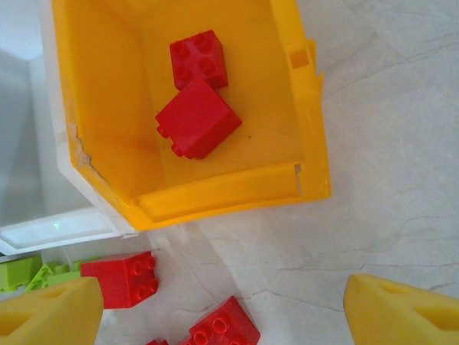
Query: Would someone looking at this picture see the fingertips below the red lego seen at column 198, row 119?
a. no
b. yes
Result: b
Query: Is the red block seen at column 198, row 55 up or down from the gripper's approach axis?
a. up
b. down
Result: a
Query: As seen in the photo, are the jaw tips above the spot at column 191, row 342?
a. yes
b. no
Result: a
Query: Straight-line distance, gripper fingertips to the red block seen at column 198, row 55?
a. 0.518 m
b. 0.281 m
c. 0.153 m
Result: c
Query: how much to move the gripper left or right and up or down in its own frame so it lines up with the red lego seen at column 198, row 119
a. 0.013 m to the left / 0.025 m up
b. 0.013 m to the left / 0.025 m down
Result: a
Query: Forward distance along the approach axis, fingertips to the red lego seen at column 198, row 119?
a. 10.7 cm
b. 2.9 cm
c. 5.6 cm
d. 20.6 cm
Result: a
